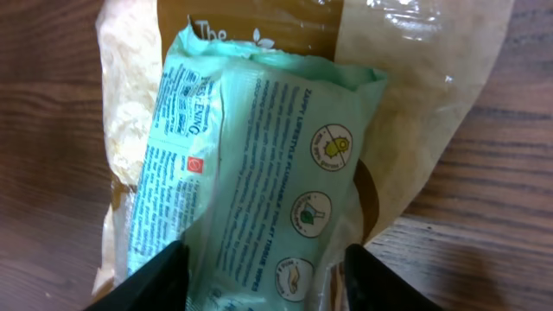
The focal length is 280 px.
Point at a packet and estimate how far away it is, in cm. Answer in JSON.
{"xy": [287, 104], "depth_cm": 7.9}
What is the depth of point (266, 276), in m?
0.081
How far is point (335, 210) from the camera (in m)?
0.079
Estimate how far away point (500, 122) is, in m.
0.087
